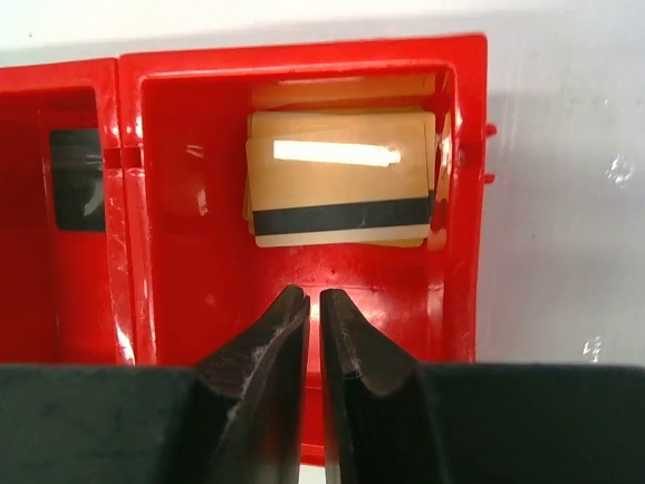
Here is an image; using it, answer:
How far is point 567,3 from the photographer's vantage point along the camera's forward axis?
186 millimetres

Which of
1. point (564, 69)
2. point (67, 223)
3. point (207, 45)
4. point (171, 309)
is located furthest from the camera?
point (67, 223)

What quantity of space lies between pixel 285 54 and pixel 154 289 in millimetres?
94

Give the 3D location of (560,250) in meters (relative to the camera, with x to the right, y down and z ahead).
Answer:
(0.110, 0.004, 0.202)

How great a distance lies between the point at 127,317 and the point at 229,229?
0.209ft

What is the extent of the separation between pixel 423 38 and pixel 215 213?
11.2 centimetres

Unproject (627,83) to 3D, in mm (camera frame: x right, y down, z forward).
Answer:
(131, -68, 186)

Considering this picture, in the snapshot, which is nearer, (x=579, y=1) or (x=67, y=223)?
(x=579, y=1)

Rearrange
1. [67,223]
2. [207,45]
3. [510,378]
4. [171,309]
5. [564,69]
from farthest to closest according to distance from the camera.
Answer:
[67,223] > [207,45] > [564,69] > [171,309] > [510,378]

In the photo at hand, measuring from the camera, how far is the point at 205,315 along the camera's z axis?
192 millimetres

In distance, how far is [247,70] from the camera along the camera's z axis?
0.469 ft

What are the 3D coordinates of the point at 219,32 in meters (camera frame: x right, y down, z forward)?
(-0.052, -0.105, 0.218)

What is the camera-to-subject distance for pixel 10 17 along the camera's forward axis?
24.3 centimetres

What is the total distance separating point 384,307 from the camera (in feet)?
0.72

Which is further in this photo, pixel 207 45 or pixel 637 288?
pixel 207 45

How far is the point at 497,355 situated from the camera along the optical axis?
214mm

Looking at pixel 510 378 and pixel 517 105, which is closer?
pixel 510 378

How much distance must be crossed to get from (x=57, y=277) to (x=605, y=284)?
0.29m

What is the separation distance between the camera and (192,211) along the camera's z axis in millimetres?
177

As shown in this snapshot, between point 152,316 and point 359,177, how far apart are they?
10.8 centimetres

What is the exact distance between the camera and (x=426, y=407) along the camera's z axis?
0.102ft

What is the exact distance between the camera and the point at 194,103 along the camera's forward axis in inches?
6.32
